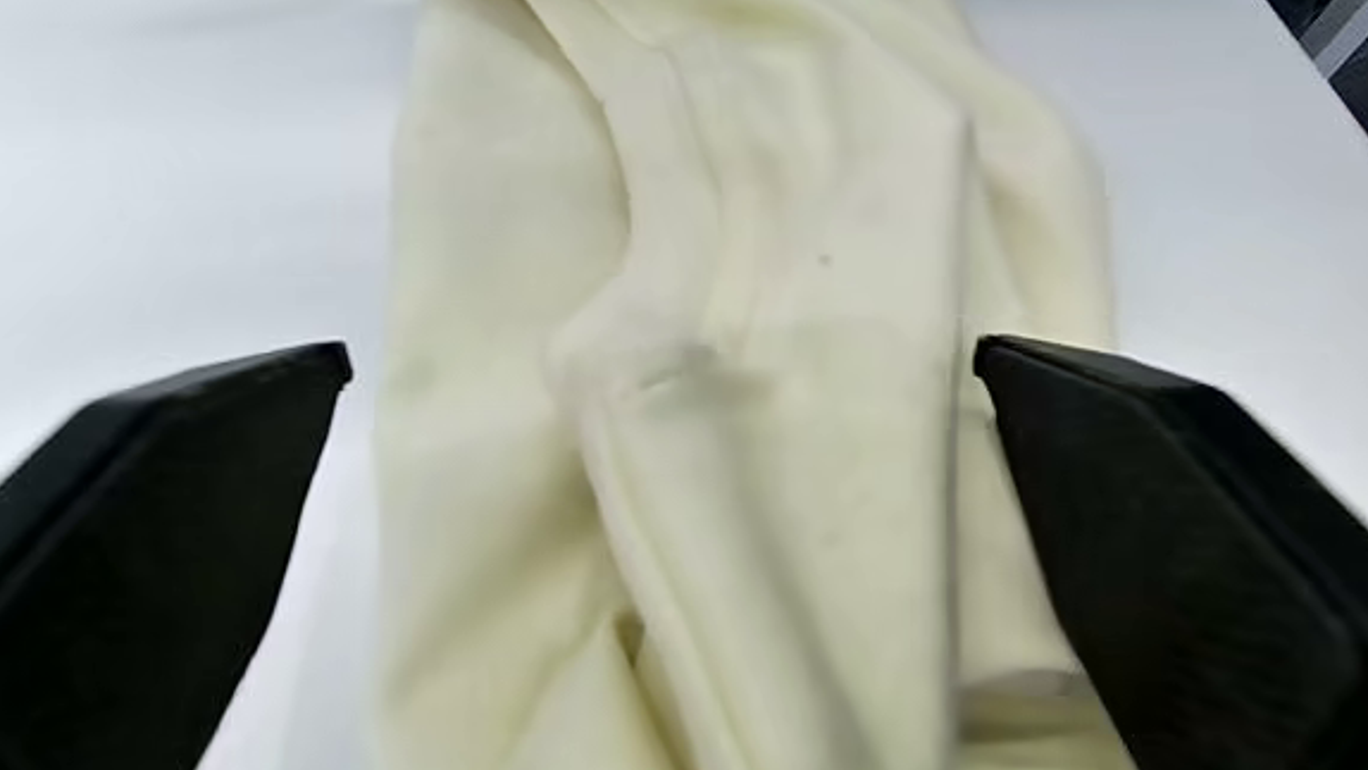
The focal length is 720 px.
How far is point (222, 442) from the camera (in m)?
0.072
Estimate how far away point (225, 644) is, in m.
0.072
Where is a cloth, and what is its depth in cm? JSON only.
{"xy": [673, 492], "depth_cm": 8.2}
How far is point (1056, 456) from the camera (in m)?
0.076
